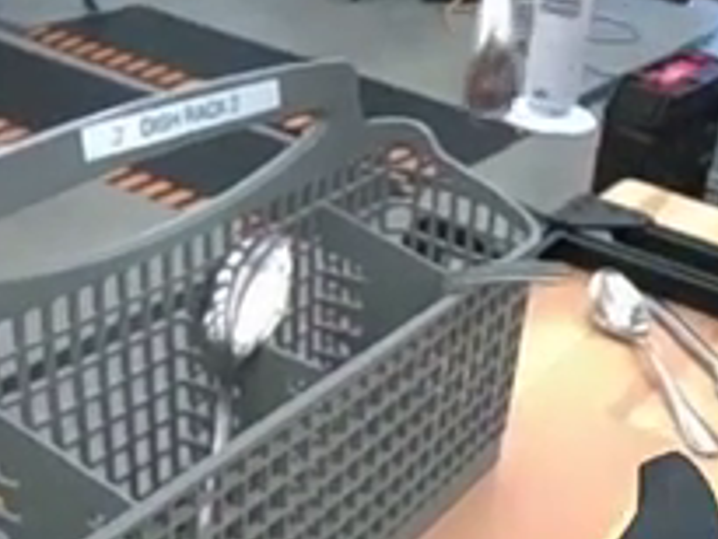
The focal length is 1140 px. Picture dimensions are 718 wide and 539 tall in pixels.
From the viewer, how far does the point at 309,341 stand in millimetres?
568

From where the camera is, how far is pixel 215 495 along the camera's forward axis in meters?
0.387

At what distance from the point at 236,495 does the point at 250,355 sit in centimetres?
9.4

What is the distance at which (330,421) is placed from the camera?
433mm

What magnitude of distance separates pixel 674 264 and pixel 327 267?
0.326 meters

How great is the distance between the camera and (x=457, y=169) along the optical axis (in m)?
0.558

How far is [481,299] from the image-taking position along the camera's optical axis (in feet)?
1.655

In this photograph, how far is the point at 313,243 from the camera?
21.32 inches

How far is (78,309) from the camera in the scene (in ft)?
1.437

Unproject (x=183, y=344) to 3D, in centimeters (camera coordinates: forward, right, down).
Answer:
(48.7, -6.7, 3.1)

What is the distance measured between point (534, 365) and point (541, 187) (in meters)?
2.364

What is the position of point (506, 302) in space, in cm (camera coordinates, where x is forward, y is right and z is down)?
(52.8, 6.9, 1.5)

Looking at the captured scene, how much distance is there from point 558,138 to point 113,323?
2.975m

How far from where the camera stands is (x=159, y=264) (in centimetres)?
46.2

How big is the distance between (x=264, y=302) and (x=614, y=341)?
30.7cm

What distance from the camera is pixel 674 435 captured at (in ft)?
2.047

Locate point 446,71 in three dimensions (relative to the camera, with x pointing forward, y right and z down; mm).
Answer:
(3655, 288, -621)
